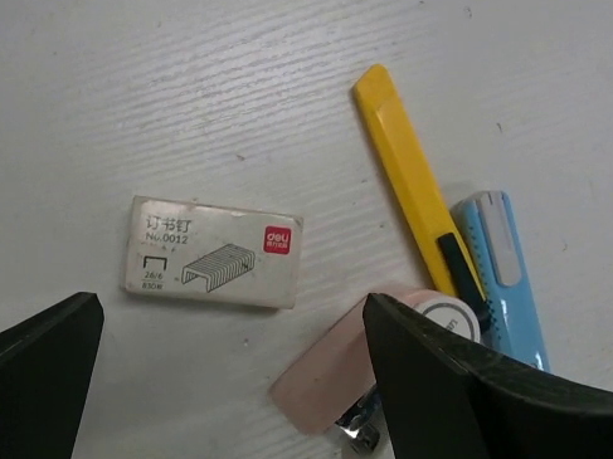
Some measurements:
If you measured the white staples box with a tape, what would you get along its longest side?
5.3 cm.
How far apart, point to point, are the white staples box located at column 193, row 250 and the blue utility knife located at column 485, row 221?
10.1 cm.
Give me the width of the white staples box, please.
2.9 cm.
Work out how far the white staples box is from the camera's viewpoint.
15.0 cm.
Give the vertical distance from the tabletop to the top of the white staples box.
1.6 cm.
